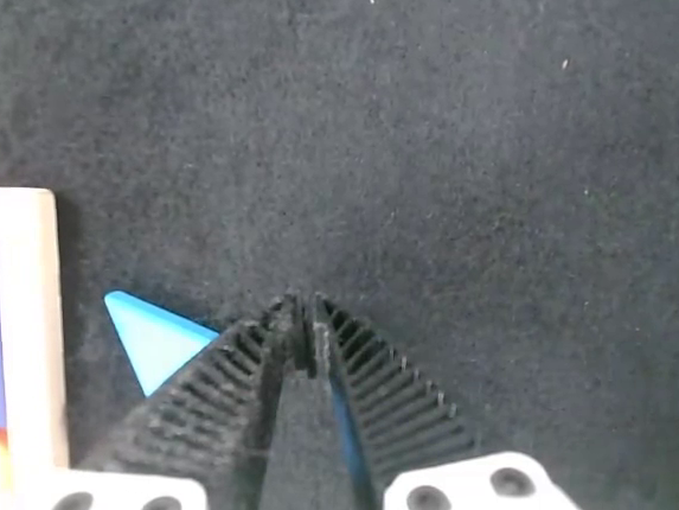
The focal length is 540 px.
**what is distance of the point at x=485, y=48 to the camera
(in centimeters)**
12.6 cm.

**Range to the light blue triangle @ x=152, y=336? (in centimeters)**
12.9 cm.

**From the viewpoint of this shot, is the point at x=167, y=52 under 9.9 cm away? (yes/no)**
No.

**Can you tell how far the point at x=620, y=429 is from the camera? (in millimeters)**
140 mm.

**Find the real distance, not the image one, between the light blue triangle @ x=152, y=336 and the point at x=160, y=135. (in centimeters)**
4.8 cm.

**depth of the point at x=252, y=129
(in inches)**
5.1 in.

